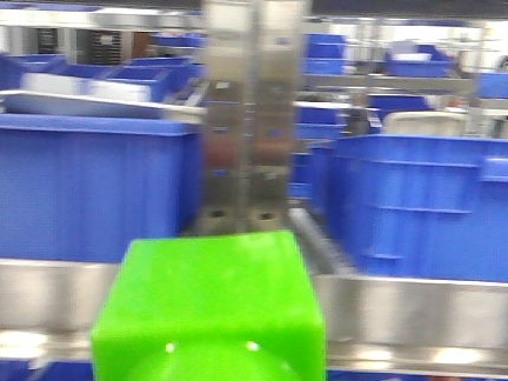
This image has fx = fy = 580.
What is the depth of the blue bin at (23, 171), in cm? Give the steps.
Actual size: about 14.8 cm
Edges: (20, 257), (26, 116)
Size in pixels = sqrt((26 - 20)^2 + (257 - 116)^2) = 141 px
Depth = focal length * actual size / size in pixels = 580 * 14.8 / 141 = 60.9 cm
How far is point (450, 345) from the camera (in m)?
0.620
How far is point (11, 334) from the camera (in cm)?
61.4
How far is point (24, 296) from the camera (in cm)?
61.5
